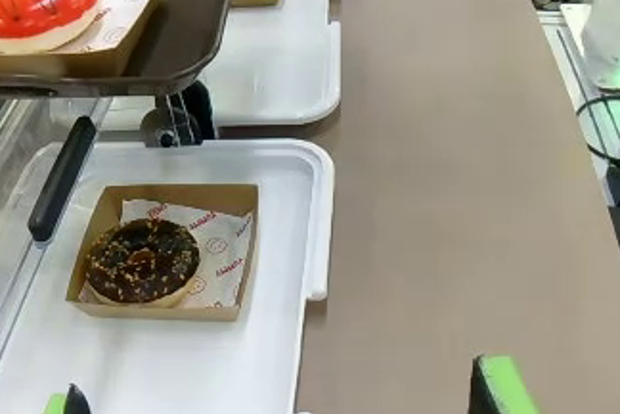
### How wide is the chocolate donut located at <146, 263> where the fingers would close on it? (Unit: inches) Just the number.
3.6

